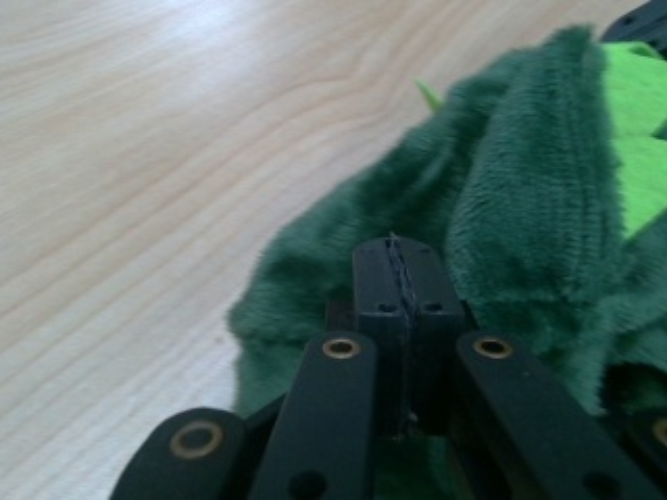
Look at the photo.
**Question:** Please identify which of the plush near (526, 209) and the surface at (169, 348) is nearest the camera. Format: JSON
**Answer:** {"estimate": "plush near (526, 209)"}

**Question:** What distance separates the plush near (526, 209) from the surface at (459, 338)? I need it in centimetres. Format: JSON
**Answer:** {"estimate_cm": 3.6}

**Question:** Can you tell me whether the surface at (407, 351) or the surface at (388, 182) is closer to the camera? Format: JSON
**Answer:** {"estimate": "surface at (407, 351)"}

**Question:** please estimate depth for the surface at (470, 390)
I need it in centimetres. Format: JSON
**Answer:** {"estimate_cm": 6.5}

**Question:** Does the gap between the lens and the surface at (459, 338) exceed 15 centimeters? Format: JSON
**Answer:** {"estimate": false}

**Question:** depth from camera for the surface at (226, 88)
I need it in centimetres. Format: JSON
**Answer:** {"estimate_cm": 20.7}

